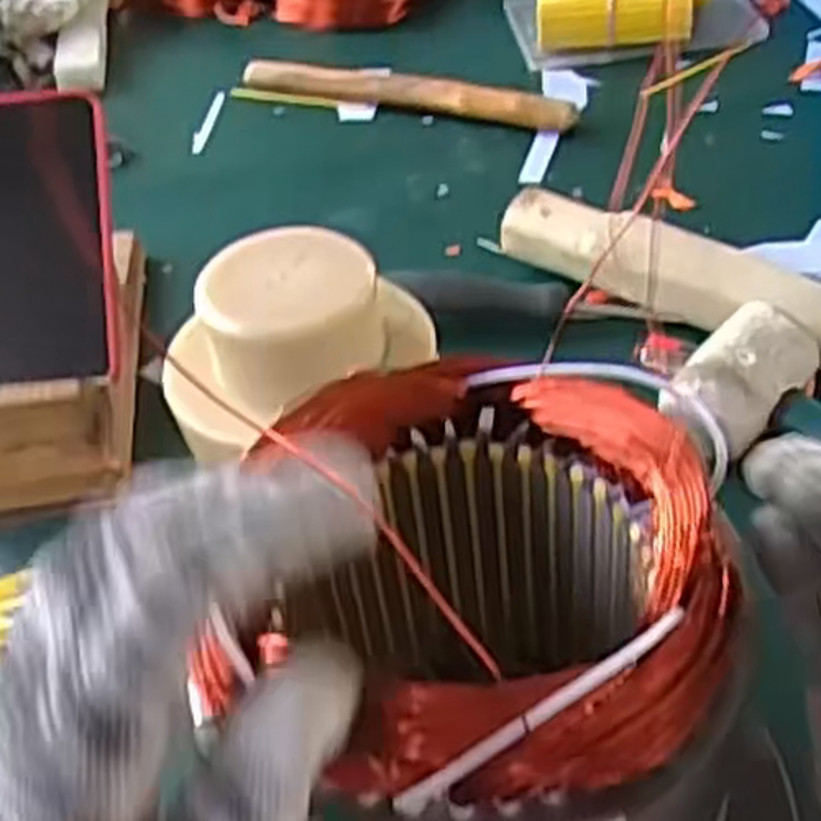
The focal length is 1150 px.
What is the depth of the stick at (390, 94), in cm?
79.1
